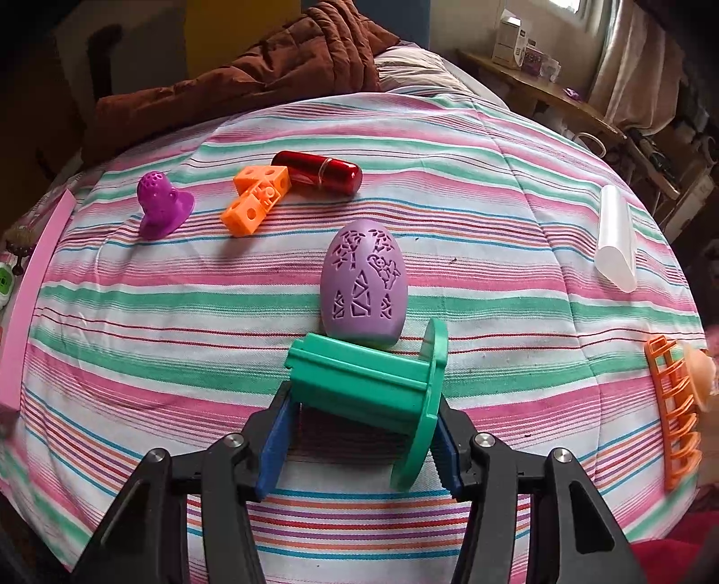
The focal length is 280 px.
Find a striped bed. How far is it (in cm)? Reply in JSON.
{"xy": [494, 215], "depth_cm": 18.6}
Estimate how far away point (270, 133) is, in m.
0.239
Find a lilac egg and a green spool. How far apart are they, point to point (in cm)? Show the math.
Lilac egg: pixel (364, 287), depth ≈ 12.3 cm
Green spool: pixel (373, 382), depth ≈ 9.7 cm
Offset across the image ≈ 3.6 cm
Depth offset = 12.3 - 9.7 = 2.6 cm
Straight-line distance = sqrt(offset across the image^2 + depth offset^2) = sqrt(3.6^2 + 2.6^2) = 4.4 cm
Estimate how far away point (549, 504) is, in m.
0.050
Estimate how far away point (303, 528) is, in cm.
9.3
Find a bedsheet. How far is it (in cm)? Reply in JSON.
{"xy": [494, 188], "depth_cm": 20.2}
